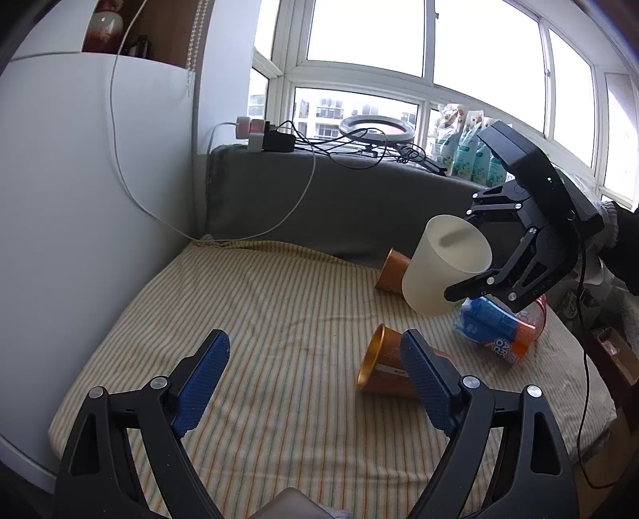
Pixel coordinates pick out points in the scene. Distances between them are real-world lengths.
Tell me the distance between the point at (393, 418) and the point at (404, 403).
Approx. 1 in.

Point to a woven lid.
Woven lid not visible.

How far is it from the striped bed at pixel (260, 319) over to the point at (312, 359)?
Approx. 4 in.

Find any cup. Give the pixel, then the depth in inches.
(445, 266), 7 in

